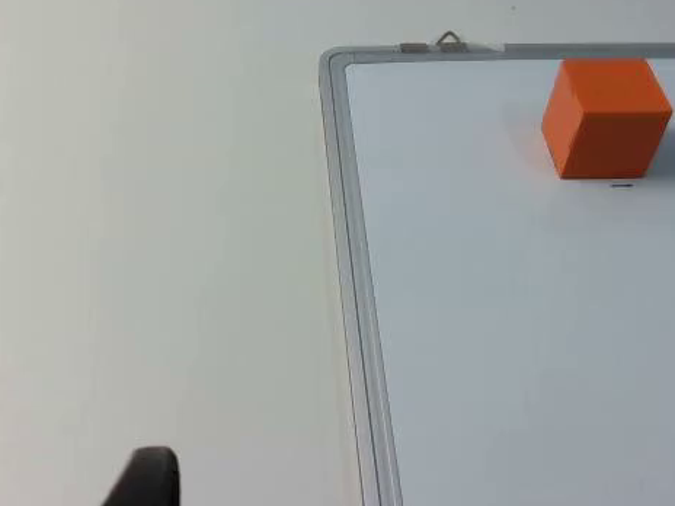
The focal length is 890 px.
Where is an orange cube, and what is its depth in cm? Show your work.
Location: (605, 118)
Opposite edges: (607, 58), (607, 179)
Apparent size = 179 - 58 = 121 px
True size ≈ 7.0 cm
Depth = focal length × true size / apparent size = 890 × 7.0 / 121 = 51.5 cm
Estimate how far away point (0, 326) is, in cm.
47.5
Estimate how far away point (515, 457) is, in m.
0.41
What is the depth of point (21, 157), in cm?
56.4
